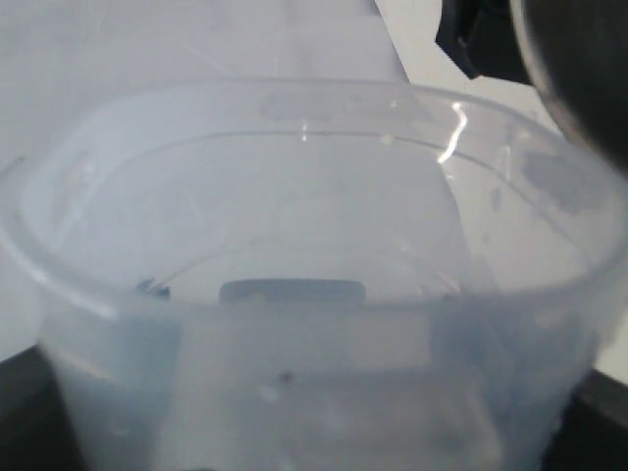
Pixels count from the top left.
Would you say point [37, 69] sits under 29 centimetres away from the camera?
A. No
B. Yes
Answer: A
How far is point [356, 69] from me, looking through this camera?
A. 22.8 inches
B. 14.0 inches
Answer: A
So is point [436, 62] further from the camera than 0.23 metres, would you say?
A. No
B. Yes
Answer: B
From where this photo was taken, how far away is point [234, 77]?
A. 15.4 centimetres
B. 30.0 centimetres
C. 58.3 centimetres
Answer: C
